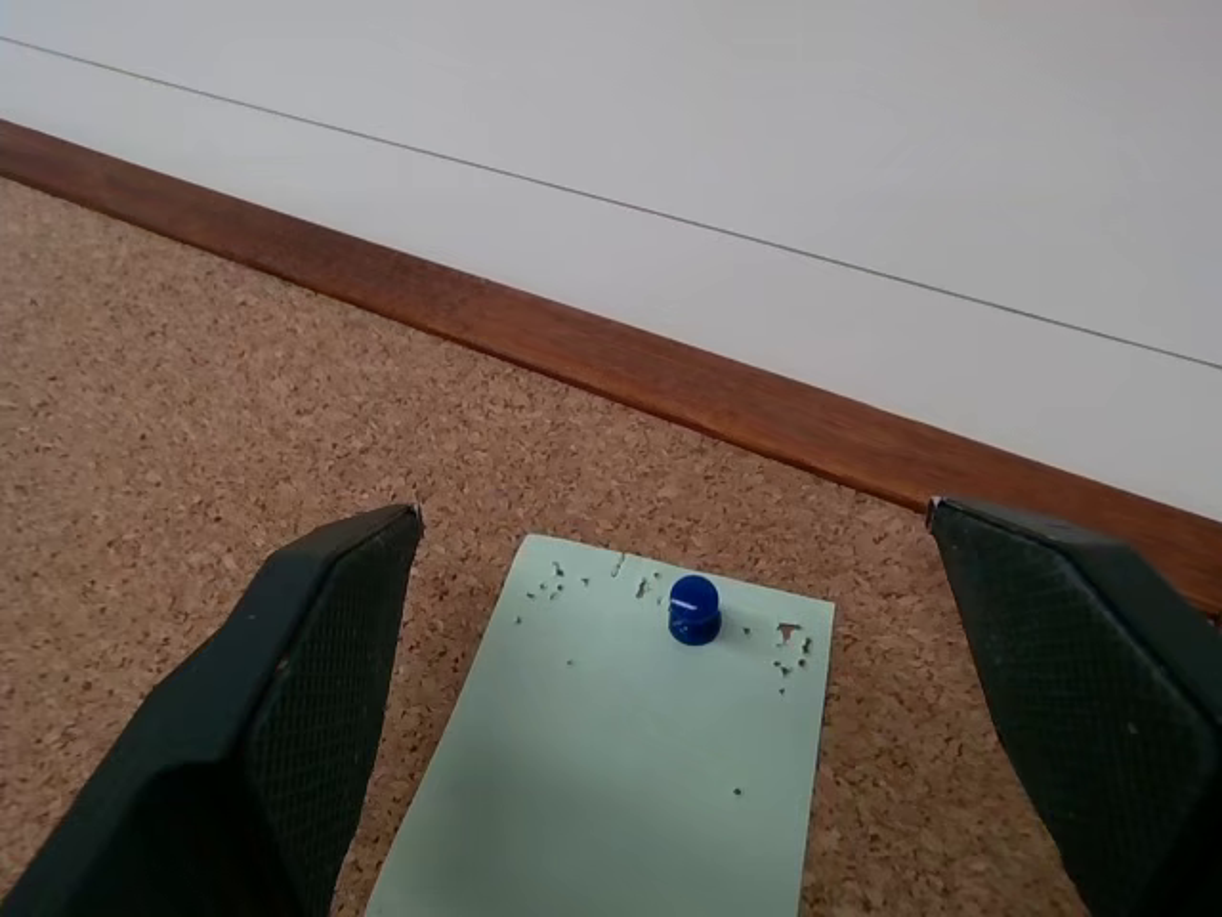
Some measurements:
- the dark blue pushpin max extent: 1 cm
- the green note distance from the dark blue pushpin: 2 cm
